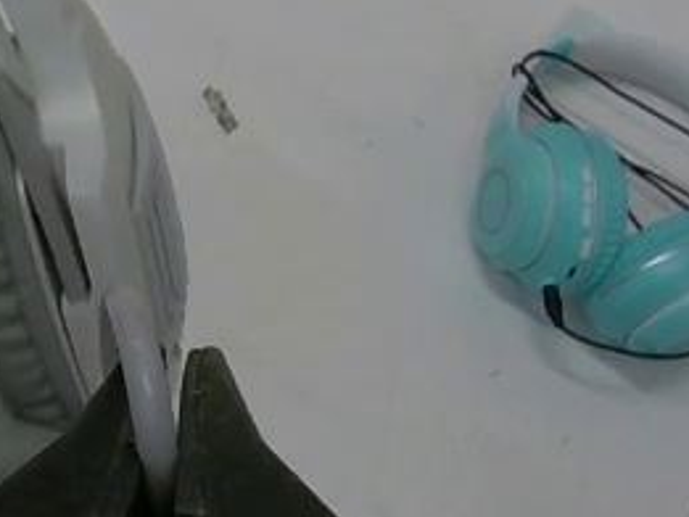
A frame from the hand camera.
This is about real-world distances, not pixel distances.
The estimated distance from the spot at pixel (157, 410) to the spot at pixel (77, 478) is 0.021 m.
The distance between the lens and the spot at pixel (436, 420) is 0.527 m.
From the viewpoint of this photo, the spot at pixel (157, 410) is 0.111 m away.
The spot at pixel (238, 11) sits 0.607 m from the camera.
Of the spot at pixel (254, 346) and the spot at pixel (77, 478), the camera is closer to the spot at pixel (77, 478).
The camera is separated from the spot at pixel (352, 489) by 0.501 m.
